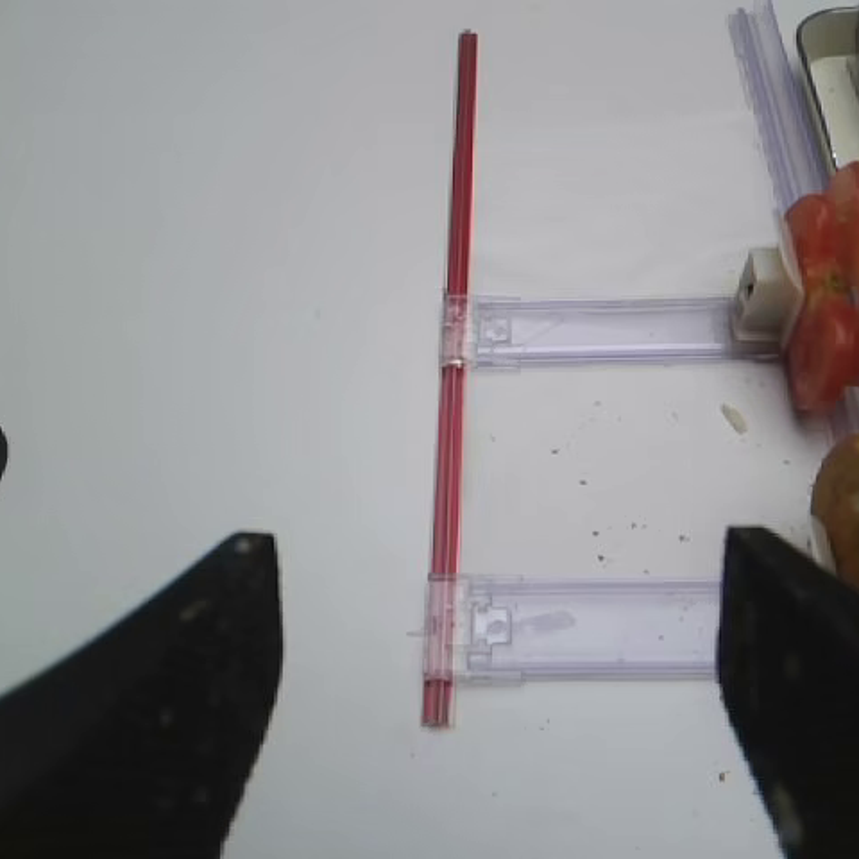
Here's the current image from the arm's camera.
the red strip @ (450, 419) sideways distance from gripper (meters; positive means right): -0.018
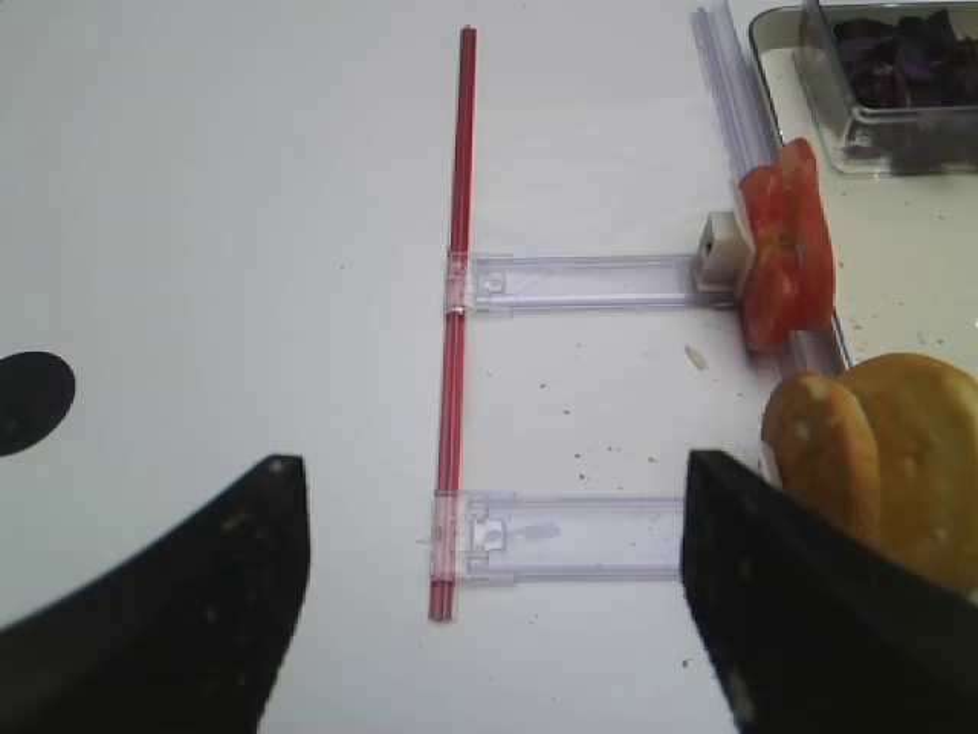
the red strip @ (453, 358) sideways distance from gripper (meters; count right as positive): -0.018
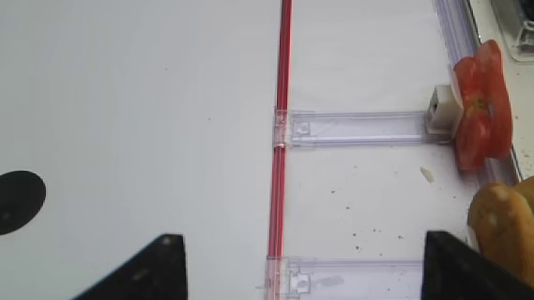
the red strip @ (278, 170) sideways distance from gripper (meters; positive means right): -0.018
